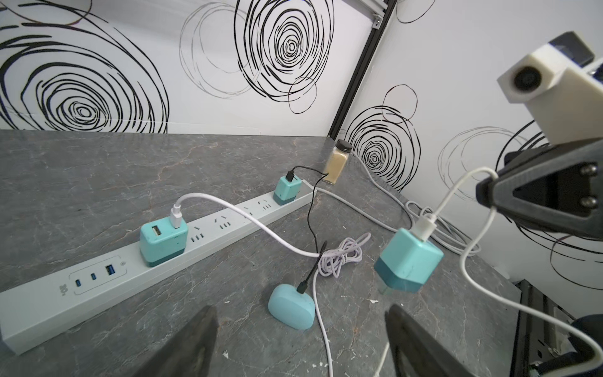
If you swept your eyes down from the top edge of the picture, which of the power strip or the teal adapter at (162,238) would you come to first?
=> The teal adapter
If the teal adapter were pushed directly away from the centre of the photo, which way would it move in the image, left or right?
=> Left
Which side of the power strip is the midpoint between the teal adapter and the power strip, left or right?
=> Right
